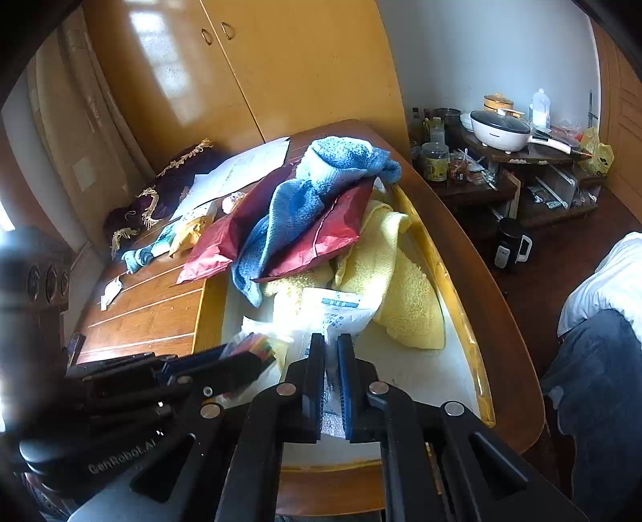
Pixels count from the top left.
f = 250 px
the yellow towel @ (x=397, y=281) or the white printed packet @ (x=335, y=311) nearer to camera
white printed packet
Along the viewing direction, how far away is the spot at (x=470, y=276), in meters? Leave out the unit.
0.199
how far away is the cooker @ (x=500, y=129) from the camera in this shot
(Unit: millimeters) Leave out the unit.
659
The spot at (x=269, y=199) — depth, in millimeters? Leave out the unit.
199
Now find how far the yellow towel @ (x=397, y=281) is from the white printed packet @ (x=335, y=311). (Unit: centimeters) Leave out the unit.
5.5
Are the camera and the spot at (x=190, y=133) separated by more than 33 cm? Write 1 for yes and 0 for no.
1
